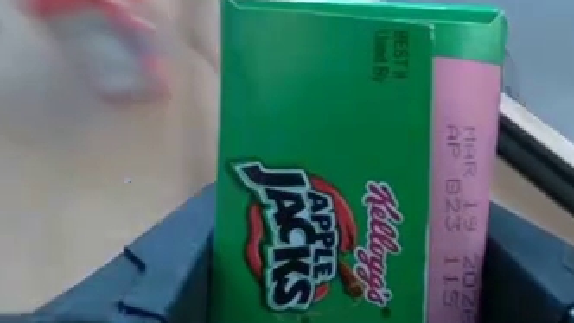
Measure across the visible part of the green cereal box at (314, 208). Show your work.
Real size ≈ 3.8 cm
Edge pixels: (216, 205), (487, 215)
Size in the image = √((487 - 216)² + (215 - 205)²) = 271 px
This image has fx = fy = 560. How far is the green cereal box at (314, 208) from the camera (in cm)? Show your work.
Distance = focal length · real size / size in the image = 560 · 3.8 / 271 = 7.9 cm
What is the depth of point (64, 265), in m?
0.36
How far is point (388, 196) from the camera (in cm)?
7.9
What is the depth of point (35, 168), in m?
0.40
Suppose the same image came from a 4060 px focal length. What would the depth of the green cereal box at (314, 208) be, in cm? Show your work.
Distance = focal length · real size / size in the image = 4060 · 3.8 / 271 = 56.9 cm
